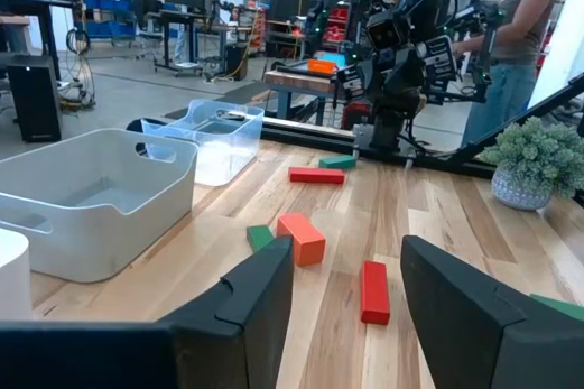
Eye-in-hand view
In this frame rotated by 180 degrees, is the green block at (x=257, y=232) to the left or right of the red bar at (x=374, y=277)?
right

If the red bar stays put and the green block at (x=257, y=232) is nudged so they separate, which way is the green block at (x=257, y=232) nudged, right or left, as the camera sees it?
left

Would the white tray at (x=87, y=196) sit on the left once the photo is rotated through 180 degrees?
no

